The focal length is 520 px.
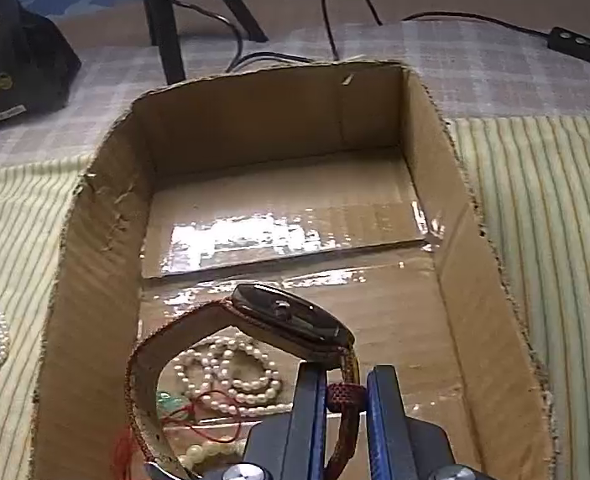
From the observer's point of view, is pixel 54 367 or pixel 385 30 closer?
pixel 54 367

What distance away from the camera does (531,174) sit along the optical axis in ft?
0.925

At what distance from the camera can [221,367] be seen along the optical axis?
23.5 cm

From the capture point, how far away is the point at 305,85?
0.921ft

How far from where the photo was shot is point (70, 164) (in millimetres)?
346

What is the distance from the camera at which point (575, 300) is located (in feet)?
0.751

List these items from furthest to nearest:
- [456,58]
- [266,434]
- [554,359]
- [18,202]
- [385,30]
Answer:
[385,30]
[456,58]
[18,202]
[554,359]
[266,434]

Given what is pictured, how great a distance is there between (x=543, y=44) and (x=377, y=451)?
1.322ft

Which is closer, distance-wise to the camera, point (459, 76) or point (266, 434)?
point (266, 434)

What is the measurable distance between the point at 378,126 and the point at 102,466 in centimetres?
23.3

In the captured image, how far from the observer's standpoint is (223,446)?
0.205m

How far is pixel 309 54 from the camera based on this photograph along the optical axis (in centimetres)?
39.9

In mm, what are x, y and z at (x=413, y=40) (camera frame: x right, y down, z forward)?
(95, -164, 395)

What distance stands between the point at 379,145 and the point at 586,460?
21.0 centimetres

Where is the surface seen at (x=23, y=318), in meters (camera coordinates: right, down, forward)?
(-0.165, 0.047, 0.279)

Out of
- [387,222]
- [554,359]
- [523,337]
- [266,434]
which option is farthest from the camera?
[387,222]

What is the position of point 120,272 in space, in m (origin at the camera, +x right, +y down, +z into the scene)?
(-0.090, 0.016, 0.255)

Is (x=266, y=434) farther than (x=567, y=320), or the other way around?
(x=567, y=320)

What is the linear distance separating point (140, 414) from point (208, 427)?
0.096 meters

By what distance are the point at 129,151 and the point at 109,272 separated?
75 mm

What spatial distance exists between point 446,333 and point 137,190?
0.614 ft

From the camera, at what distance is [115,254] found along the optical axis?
0.256 meters

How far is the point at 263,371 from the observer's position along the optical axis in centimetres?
23.1
